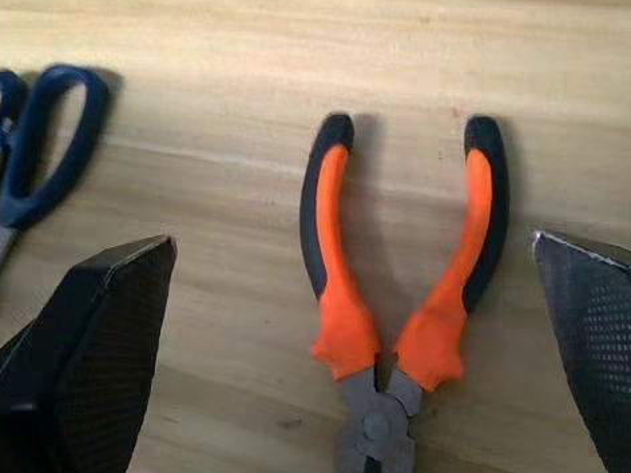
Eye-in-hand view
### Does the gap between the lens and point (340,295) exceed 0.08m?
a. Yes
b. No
a

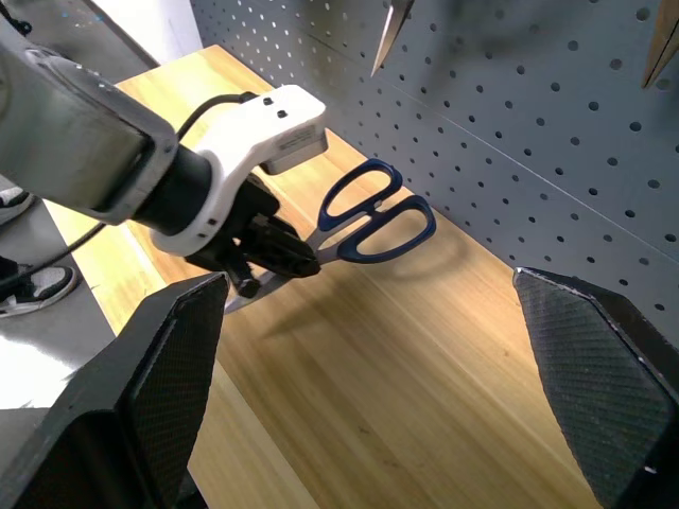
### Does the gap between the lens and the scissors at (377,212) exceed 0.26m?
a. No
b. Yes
b

